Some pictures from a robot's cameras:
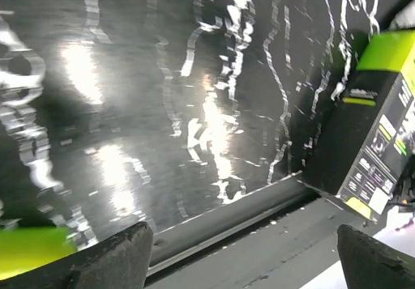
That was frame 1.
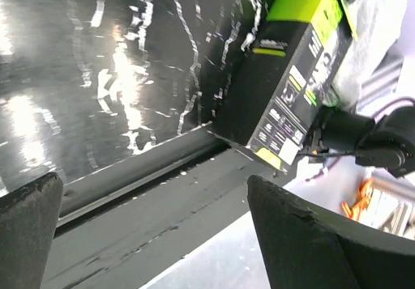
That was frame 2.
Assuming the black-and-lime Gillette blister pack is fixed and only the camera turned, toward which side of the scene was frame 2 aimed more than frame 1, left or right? right
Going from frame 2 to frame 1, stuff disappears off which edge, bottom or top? bottom
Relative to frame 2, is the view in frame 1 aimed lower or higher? higher
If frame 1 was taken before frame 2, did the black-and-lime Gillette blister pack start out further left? no
